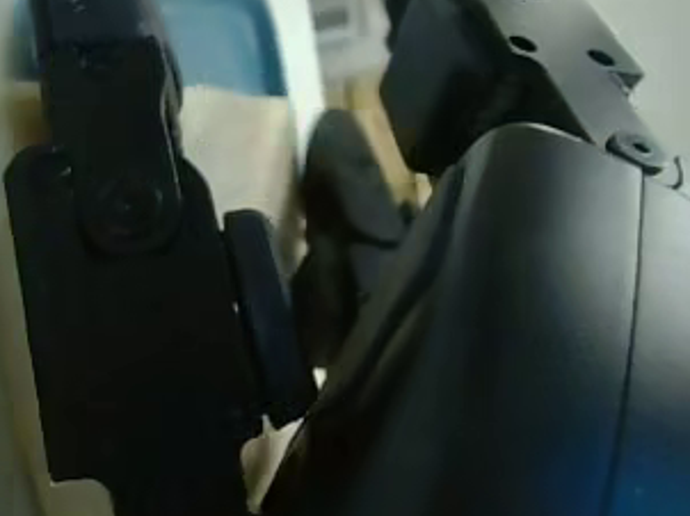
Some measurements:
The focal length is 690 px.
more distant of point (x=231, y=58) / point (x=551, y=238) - Point (x=231, y=58)
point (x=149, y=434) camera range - 73 mm
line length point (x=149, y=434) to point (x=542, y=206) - 48 mm
